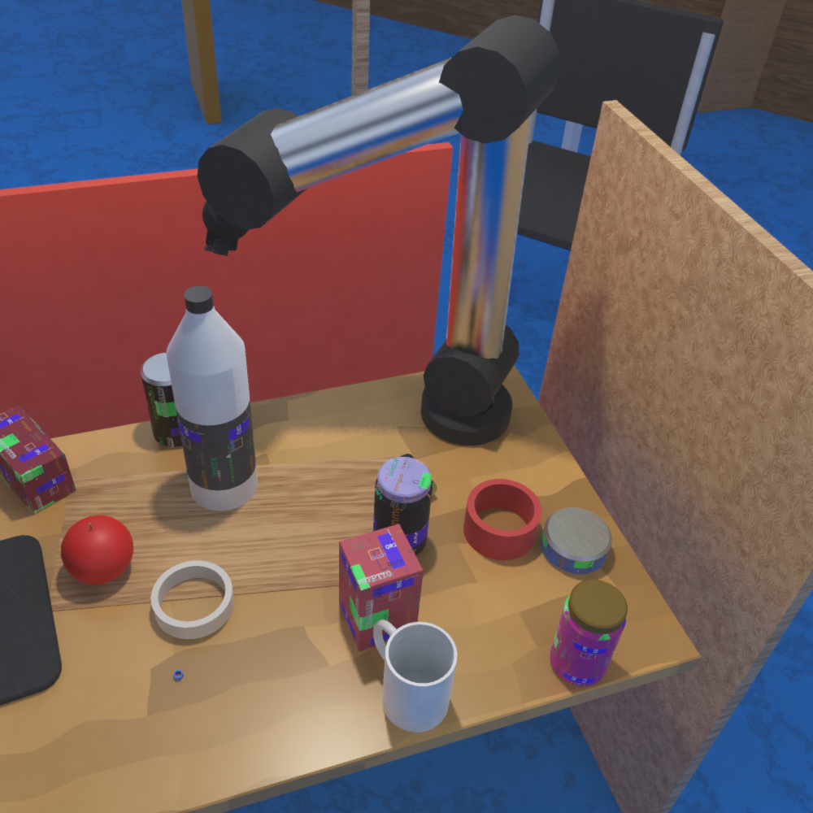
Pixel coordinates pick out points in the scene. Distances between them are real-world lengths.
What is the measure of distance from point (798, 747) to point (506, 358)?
981mm

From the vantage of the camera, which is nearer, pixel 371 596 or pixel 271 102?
pixel 371 596

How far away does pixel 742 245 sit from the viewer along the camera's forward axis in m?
0.919

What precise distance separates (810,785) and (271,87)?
308.6 centimetres

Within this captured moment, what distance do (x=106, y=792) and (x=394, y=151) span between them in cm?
72.6

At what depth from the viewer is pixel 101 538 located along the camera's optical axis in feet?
3.222

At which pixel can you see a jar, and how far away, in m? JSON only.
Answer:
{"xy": [588, 632], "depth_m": 0.892}

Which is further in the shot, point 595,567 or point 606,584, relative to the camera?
point 595,567

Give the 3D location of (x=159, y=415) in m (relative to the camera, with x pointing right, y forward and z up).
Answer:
(-0.328, 1.146, -0.012)

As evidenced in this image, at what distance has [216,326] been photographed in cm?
94.9

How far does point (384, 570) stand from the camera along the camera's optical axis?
2.995ft

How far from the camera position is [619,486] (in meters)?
1.273

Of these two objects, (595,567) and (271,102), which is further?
(271,102)

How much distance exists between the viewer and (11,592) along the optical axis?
0.998 m

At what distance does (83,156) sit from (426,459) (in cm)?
236.4

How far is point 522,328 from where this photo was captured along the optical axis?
2.442m

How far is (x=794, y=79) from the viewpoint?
3.492 metres

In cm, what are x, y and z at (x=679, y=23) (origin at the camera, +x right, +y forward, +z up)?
(61.2, 193.2, 85.9)
